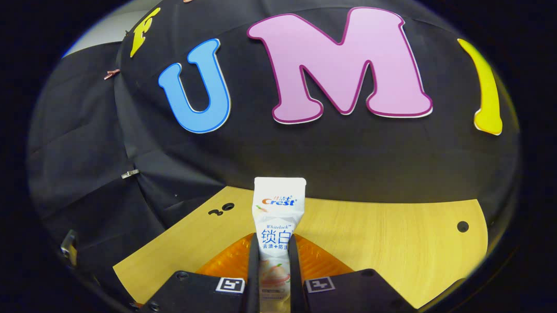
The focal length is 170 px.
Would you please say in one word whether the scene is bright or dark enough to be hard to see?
Bright
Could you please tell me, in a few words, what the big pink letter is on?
On the black cloth
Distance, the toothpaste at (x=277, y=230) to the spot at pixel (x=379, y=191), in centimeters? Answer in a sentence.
The distance from the toothpaste at (x=277, y=230) to the spot at pixel (x=379, y=191) is 43.5 centimetres.
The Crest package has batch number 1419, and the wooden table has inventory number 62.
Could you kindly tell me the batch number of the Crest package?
Batch number 1419
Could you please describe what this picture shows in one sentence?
A gripper holds a white Crest toothpaste package over a light wooden table, with large colourful letters on a black cloth behind it.
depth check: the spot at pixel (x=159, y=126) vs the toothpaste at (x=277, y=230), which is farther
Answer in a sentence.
Between the spot at pixel (x=159, y=126) and the toothpaste at (x=277, y=230), the object deeper in the scene is the spot at pixel (x=159, y=126).
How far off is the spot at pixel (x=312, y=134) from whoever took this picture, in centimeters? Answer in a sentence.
The scene depth at the spot at pixel (x=312, y=134) is 40.3 centimetres.
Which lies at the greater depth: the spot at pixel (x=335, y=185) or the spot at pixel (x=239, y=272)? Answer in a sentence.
Seen from the camera, of the spot at pixel (x=335, y=185) and the spot at pixel (x=239, y=272) the further one is the spot at pixel (x=335, y=185).
